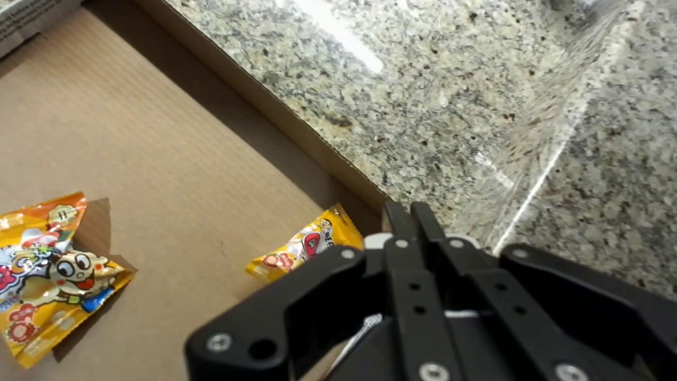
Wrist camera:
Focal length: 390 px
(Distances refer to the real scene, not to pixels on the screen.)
| range the spot at pixel (401, 57) to the spot at pixel (85, 40) | 32 centimetres. |
| range the spot at pixel (279, 136) to the spot at pixel (245, 343) | 32 centimetres. |
| range the spot at pixel (227, 206) to the spot at pixel (527, 144) | 31 centimetres. |
